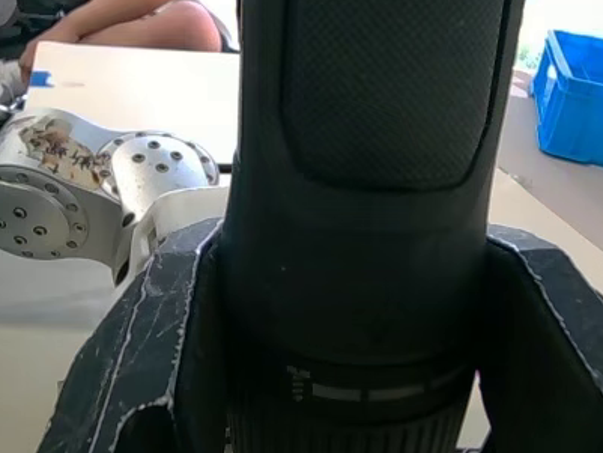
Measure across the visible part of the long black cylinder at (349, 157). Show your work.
Physical size ≈ 3.0 cm
Edges: (239, 149), (492, 168)
Size in the image = √((492 - 239)² + (168 - 149)²) = 254 px
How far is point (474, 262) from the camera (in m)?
0.075
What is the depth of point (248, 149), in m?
0.069
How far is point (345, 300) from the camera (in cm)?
7.1
